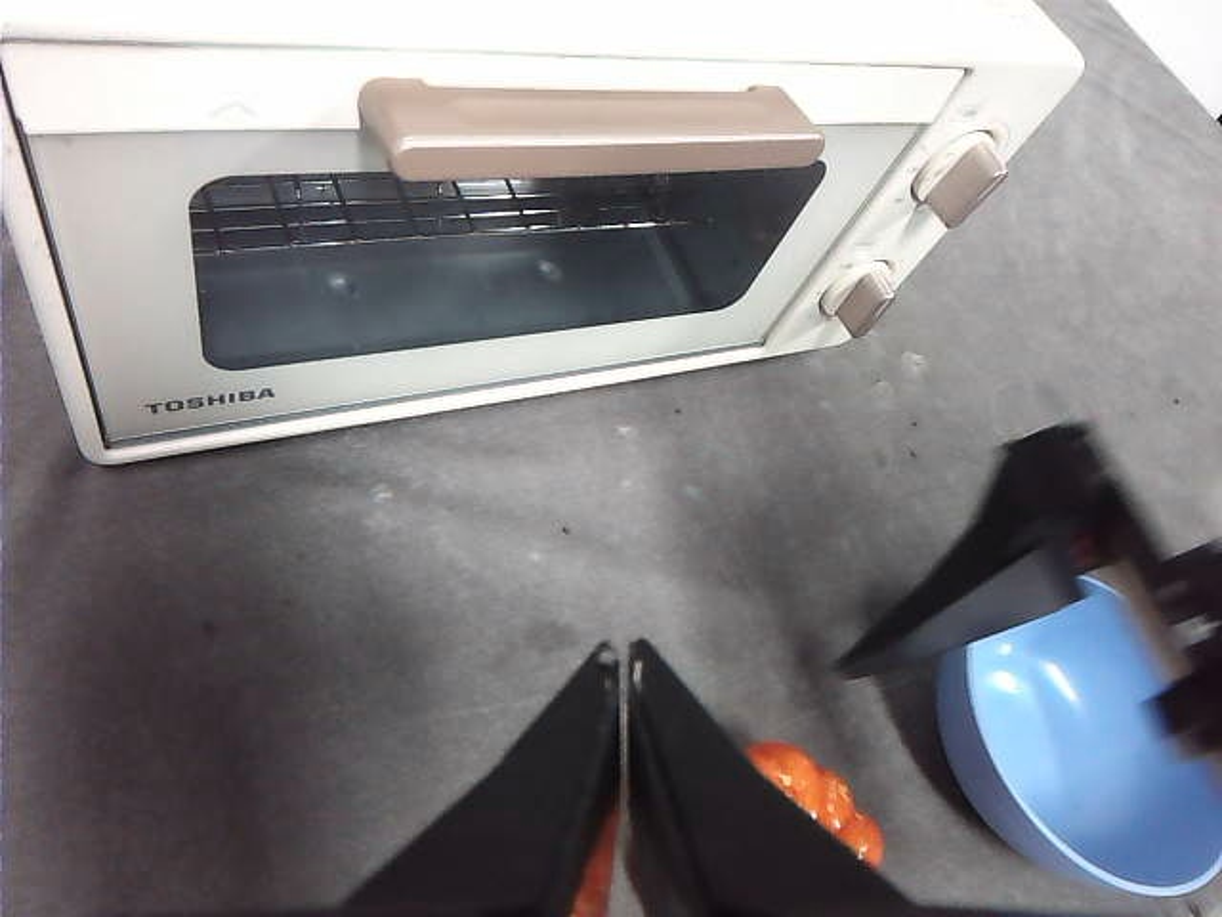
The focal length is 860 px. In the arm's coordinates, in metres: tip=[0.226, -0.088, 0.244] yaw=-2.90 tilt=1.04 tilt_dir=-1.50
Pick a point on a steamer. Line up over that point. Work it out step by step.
Steamer: pixel (117, 247)
Going straight down, the gripper lands: below the image
Offset right in the image ≈ -0.122 m
Offset up in the image ≈ 0.136 m
Image right, in the arm's axes = (cos(yaw), sin(yaw)) = (cos(-2.90), sin(-2.90)) = (-0.971, -0.239)
Image up, in the arm's axes = (-sin(yaw), cos(yaw)) = (0.239, -0.971)
Move = offset right × image right + offset up × image up = -0.122 × (-0.971, -0.239) + 0.136 × (0.239, -0.971) = (0.151, -0.103) m
Goal = tip + move = (0.226, -0.088) + (0.151, -0.103) = (0.377, -0.191) m
Length of the move = √(0.151² + (-0.103)²) = 0.183 m
Lined up to begin with (within 0.02 m)? 0.183 ≥ 0.02, so no
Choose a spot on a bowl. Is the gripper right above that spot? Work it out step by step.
Bowl: pixel (1068, 763)
Going straight down, the gripper lands: below the image
Offset right in the image ≈ 0.280 m
Offset up in the image ≈ 0.082 m
Image right, in the arm's axes = (cos(yaw), sin(yaw)) = (cos(-2.90), sin(-2.90)) = (-0.971, -0.239)
Image up, in the arm's axes = (-sin(yaw), cos(yaw)) = (0.239, -0.971)
Move = offset right × image right + offset up × image up = 0.280 × (-0.971, -0.239) + 0.082 × (0.239, -0.971) = (-0.252, -0.147) m
Goal = tip + move = (0.226, -0.088) + (-0.252, -0.147) = (-0.026, -0.235) m
Length of the move = √((-0.252)² + (-0.147)²) = 0.292 m
Lined up (within 0.02 m)? 0.292 ≥ 0.02, so no
